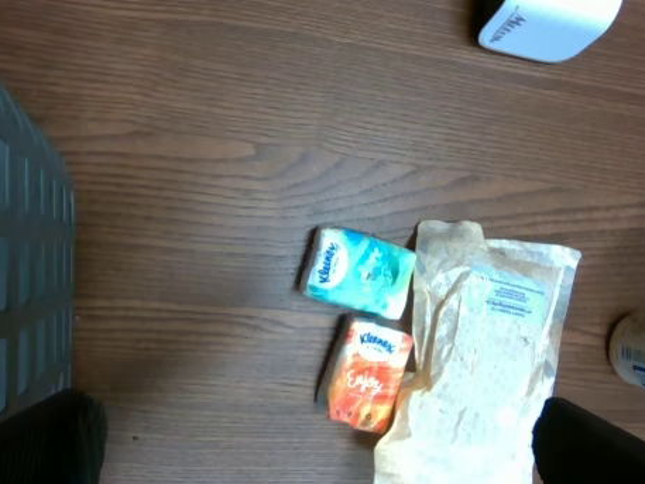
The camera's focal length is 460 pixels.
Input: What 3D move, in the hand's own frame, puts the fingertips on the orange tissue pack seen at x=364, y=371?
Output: Right by 1.4 inches, down by 5.9 inches and forward by 7.5 inches.
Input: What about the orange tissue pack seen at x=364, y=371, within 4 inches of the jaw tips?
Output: No.
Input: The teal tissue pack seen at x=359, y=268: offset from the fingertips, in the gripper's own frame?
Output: Right by 1.2 inches, down by 3.2 inches and forward by 8.6 inches.
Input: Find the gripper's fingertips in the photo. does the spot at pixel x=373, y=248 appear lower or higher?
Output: Higher.
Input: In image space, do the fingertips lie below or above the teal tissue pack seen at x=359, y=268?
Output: Below.
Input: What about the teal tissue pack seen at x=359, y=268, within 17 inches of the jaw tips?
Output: Yes.
